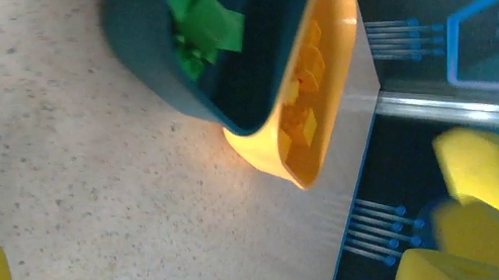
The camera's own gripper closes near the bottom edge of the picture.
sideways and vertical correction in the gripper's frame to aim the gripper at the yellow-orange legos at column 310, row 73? 0.120 m right and 0.078 m down
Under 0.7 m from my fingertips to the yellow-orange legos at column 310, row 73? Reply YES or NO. YES
